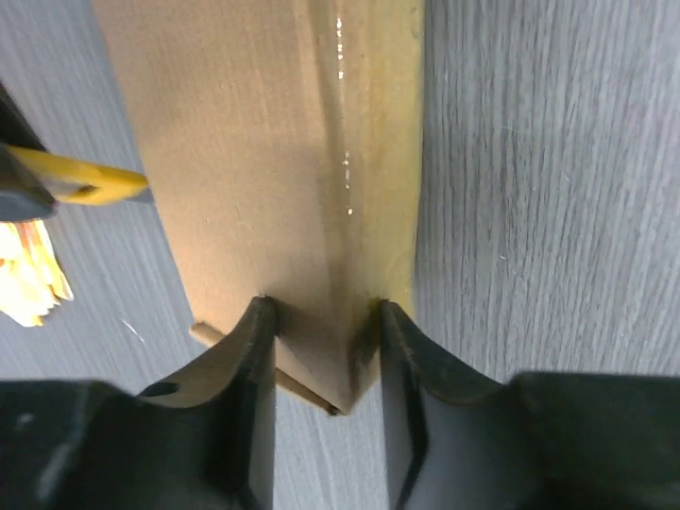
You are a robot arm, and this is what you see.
- point x=199, y=60 depth (from camera): 11.7 centimeters.
- how much farther point x=472, y=47 is than point x=634, y=403: 9.9 centimeters.
- real distance point x=296, y=242 to point x=114, y=271: 20.8 centimeters.
- point x=296, y=242 depth value: 12.5 centimeters.
- dist point x=472, y=47 to point x=644, y=129: 5.8 centimeters.
